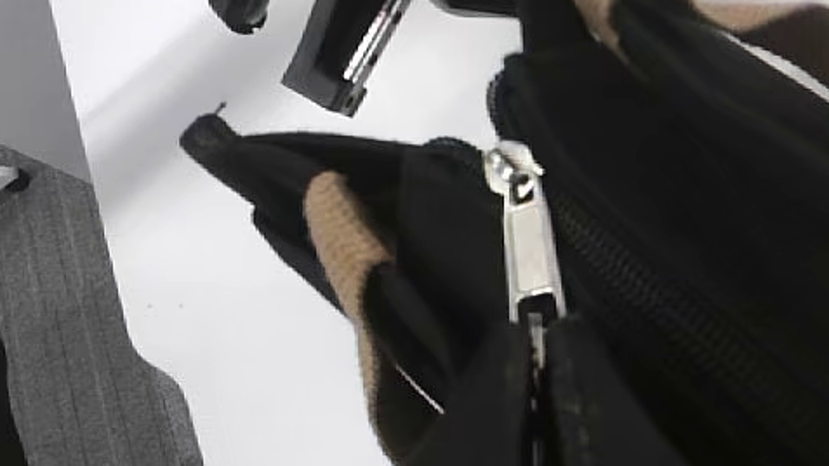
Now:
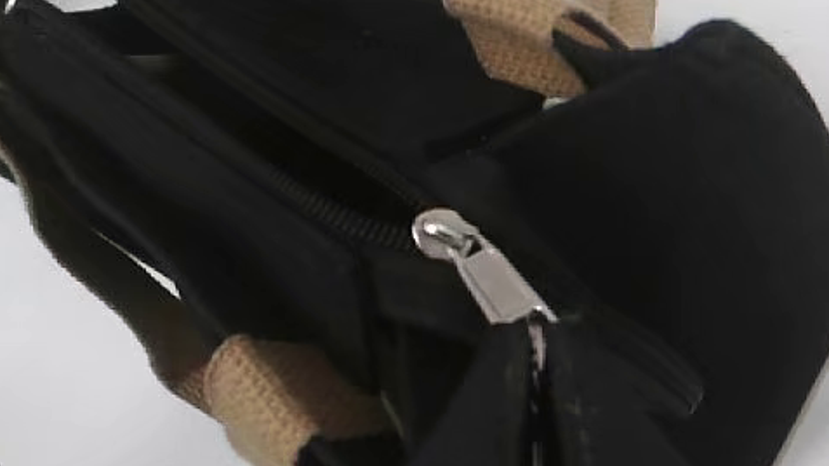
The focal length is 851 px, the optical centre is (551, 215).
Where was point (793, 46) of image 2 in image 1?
out of view
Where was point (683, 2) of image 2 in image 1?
out of view
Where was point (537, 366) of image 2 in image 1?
on the gripper
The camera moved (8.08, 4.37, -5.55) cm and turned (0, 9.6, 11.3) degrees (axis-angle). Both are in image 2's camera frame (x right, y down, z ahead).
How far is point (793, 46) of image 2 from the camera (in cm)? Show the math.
In image 1: out of view, so can't triangulate
Estimated depth: about 31.4 cm
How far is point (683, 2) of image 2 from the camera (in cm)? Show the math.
In image 1: out of view, so can't triangulate
Estimated depth: about 33.6 cm
